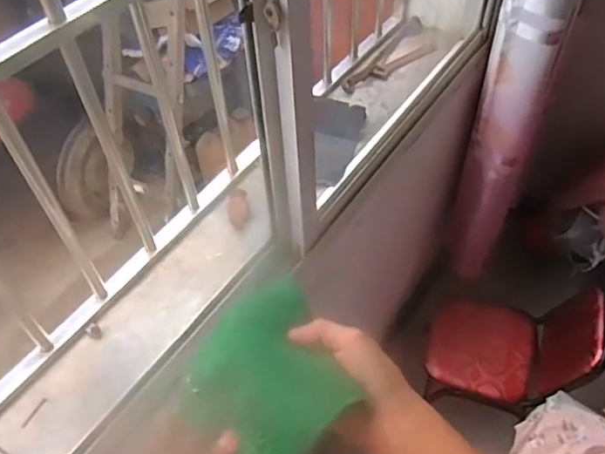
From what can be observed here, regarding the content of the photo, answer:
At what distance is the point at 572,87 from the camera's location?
1.792 m

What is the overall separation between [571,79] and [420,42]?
0.627m

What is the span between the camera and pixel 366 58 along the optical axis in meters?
1.438

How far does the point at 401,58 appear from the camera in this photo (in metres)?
1.451

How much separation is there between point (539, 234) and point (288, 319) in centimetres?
180.0

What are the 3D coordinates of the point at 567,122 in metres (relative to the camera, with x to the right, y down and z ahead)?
(0.880, -0.347, 1.859)

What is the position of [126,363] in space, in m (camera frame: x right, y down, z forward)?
(-0.289, 0.225, 0.941)

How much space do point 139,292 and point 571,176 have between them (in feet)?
5.034

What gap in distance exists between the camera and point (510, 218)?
82.16 inches

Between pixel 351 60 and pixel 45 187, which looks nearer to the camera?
pixel 45 187

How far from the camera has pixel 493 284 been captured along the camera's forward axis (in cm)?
214.5

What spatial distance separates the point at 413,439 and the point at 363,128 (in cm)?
97.7

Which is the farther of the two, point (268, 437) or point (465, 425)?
point (465, 425)

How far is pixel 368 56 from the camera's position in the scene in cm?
144.9

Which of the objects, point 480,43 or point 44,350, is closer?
point 44,350

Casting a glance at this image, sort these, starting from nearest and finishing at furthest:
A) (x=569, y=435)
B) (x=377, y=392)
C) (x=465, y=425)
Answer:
(x=377, y=392) → (x=569, y=435) → (x=465, y=425)

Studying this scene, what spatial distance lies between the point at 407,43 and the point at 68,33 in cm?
96.8

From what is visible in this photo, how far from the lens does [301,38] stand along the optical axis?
0.699 metres

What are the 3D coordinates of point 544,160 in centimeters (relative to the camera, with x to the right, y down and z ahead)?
(83.5, -22.9, 193.8)

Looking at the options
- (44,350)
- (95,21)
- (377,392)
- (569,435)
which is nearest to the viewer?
(377,392)

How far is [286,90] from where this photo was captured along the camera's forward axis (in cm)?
74.1

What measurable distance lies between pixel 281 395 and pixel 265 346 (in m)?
0.039

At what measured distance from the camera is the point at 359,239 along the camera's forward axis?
166.0 cm
